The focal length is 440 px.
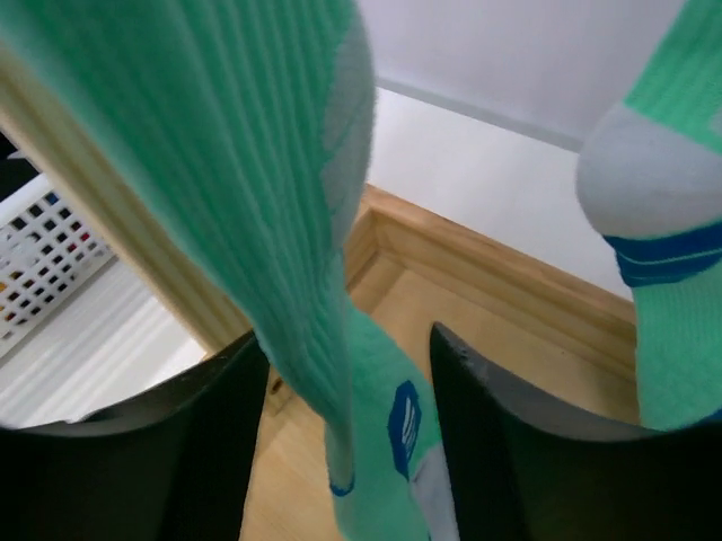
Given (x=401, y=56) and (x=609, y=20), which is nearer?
(x=609, y=20)

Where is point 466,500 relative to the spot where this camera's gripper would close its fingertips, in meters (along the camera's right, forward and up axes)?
(0.028, -0.047, -0.033)

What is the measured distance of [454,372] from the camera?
115mm

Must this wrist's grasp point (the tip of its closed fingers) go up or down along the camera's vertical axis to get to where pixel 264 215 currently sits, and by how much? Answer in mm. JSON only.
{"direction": "up", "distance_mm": 31}

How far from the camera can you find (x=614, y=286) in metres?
0.28

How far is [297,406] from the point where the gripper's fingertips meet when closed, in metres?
0.12

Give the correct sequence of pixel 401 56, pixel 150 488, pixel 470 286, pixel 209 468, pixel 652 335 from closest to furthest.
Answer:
pixel 150 488 < pixel 209 468 < pixel 652 335 < pixel 470 286 < pixel 401 56

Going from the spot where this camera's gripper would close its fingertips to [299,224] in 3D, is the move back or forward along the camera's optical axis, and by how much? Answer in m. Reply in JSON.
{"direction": "back", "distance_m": 0.058}

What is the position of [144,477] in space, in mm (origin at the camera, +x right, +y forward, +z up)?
(-30, 60, -28)

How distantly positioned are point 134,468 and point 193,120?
49 mm

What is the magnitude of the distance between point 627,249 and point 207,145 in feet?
0.48

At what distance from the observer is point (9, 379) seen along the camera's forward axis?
0.28m

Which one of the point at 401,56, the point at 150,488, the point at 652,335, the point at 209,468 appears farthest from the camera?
the point at 401,56

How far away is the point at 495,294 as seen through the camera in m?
0.26

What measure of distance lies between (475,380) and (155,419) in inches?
2.55

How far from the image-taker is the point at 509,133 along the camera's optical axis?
371 mm

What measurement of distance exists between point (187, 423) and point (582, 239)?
11.67 inches

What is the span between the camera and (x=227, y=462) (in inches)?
3.81

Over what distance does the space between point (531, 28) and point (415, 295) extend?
0.23 metres

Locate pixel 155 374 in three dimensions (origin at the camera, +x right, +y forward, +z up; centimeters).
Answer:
(-13.0, 27.7, -6.3)

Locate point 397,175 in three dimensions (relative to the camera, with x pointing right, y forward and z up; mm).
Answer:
(29, 355, 79)

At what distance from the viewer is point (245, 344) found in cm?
12.4

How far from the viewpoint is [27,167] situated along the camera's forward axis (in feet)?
1.00

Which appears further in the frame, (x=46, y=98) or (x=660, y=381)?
(x=660, y=381)

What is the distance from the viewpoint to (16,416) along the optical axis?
0.884ft

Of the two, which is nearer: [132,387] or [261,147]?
[261,147]

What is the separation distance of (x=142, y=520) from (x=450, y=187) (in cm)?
31.4
